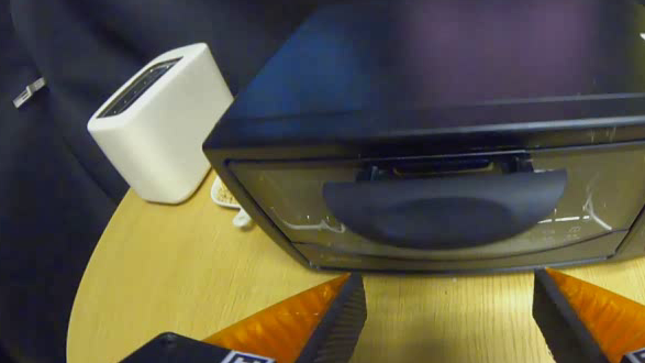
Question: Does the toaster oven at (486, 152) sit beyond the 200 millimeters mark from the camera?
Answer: No.

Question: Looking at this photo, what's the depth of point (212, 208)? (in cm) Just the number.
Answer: 43.5

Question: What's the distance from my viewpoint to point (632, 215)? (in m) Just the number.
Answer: 0.151

